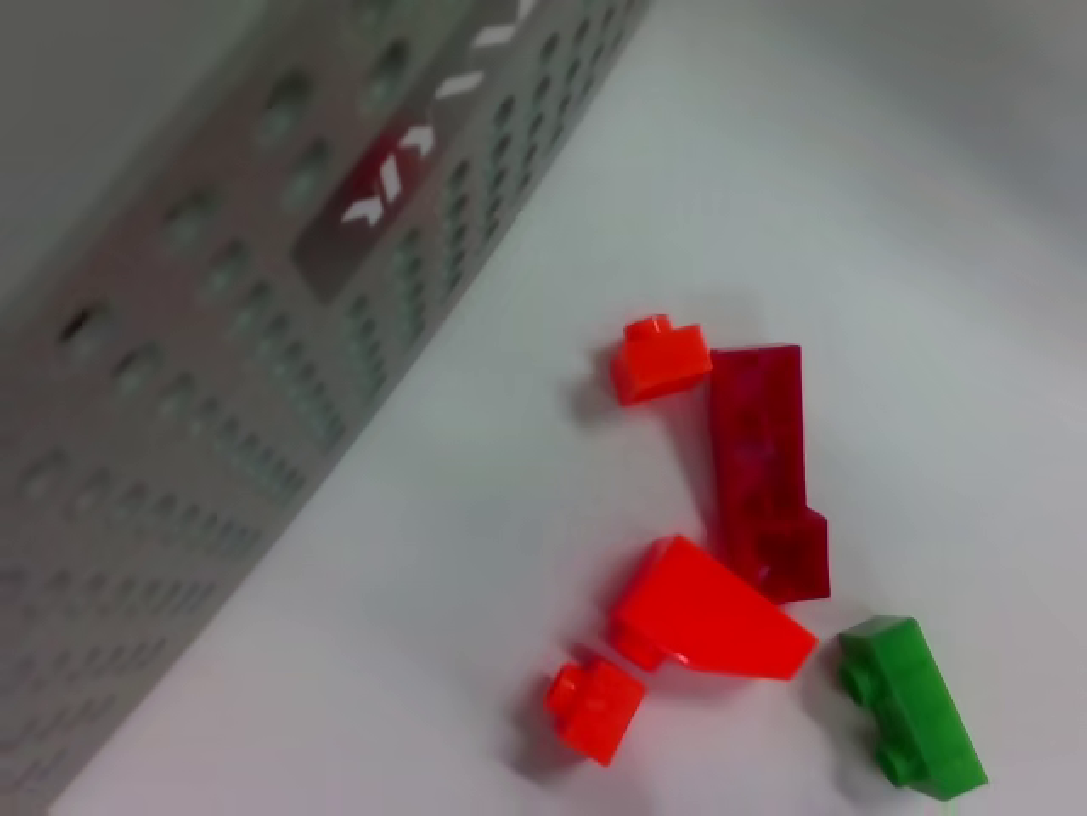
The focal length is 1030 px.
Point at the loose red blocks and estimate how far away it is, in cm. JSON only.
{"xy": [705, 614], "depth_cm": 18.3}
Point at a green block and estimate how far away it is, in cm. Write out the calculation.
Position in the image: (909, 704)
Edge pixels: (874, 726), (948, 692)
Size in the image = √((948 - 874)² + (726 - 692)²) = 81 px
Actual size ≈ 1.5 cm
Depth = focal length · actual size / size in the image = 1030 · 1.5 / 81 = 19.1 cm
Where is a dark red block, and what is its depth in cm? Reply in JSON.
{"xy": [768, 468], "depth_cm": 19.6}
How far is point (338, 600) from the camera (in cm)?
19.1
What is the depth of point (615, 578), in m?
0.197
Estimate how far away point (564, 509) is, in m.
0.198
